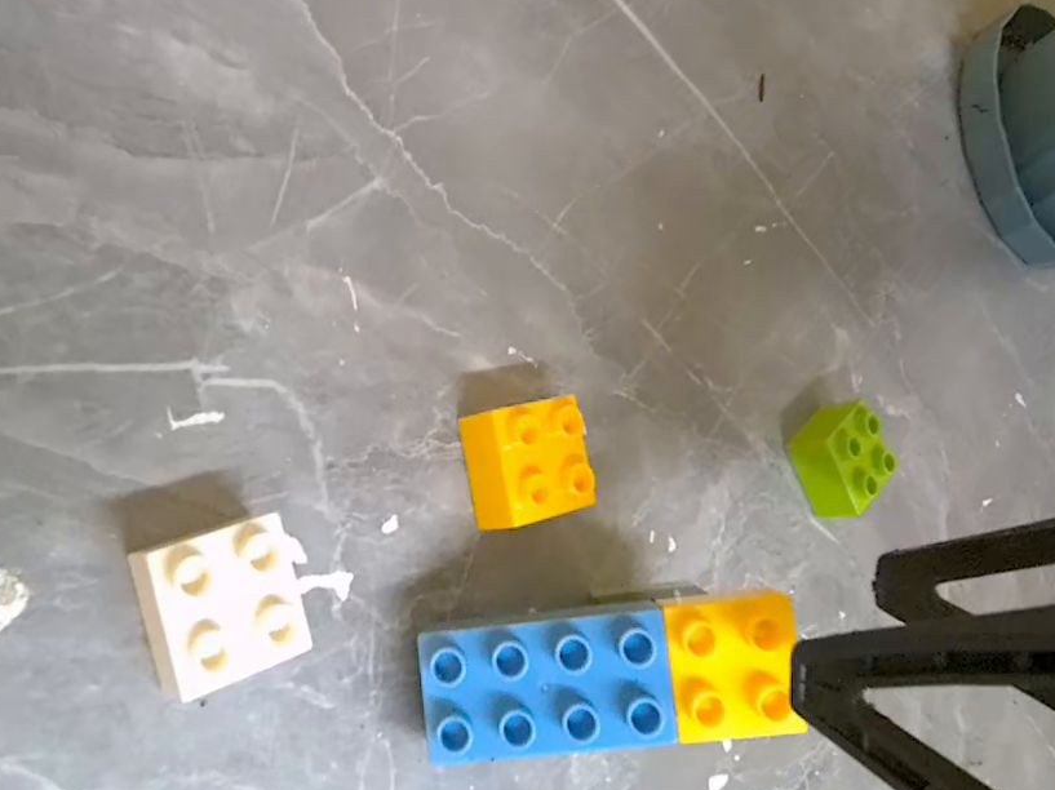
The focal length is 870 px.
Which way the blue brick seen at (553, 684) moves to reach the yellow square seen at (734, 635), left or right in the image: right.
Moving the blue brick seen at (553, 684) over to the lime green brick seen at (846, 464) requires a horizontal shift in the frame to the right.
toward the blue brick seen at (553, 684), the camera-relative depth direction for the lime green brick seen at (846, 464): closer
The vertical direction in the picture that takes the lime green brick seen at (846, 464) to the yellow square is down.
In this shot, the vertical image direction of the lime green brick seen at (846, 464) with respect to the blue brick seen at (553, 684) is up.
